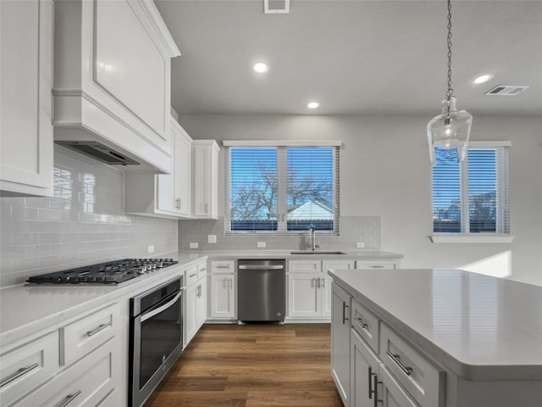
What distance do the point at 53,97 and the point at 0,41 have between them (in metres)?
0.29

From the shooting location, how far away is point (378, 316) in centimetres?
124

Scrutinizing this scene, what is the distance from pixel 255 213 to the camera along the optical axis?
421 cm

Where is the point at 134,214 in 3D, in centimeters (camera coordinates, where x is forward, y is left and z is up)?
(264, 123, -10)

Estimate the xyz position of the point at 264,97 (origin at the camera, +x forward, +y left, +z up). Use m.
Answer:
(3.63, 0.08, 1.32)

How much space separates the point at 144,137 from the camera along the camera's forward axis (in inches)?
75.3

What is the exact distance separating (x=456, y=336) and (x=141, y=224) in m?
2.80

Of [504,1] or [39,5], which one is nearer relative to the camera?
[39,5]

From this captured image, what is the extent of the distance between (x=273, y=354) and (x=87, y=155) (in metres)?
2.28

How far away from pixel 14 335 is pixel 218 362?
2008 mm

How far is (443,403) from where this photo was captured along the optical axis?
76 centimetres

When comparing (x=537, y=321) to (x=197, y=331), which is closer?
(x=537, y=321)

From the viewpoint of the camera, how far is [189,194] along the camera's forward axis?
3580 mm

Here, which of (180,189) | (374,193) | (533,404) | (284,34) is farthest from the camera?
(374,193)

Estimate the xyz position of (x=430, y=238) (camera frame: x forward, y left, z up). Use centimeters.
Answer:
(418, -228, -50)

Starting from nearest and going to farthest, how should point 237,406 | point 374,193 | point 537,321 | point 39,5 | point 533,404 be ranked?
point 533,404 < point 537,321 < point 39,5 < point 237,406 < point 374,193

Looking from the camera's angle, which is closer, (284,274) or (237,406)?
(237,406)

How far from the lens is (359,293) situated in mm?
1415

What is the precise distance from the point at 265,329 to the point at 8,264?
2.58 m

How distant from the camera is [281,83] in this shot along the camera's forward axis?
327 centimetres

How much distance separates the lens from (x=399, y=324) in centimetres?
98

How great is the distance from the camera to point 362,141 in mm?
4242

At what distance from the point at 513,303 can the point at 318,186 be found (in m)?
3.16
